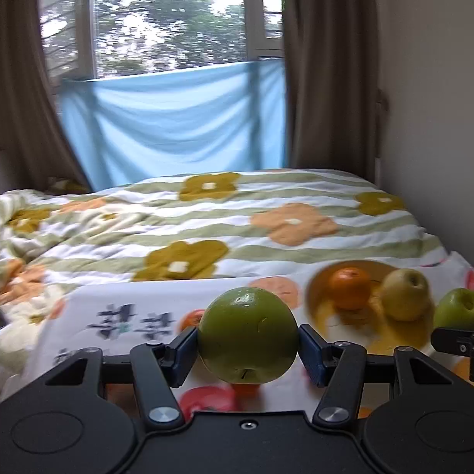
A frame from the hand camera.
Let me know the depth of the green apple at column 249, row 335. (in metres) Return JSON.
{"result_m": 0.126}

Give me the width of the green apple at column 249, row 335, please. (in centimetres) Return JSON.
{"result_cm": 4.8}

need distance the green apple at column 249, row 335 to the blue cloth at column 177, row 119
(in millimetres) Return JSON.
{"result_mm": 1605}

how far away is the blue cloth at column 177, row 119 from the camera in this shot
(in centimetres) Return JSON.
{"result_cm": 142.2}

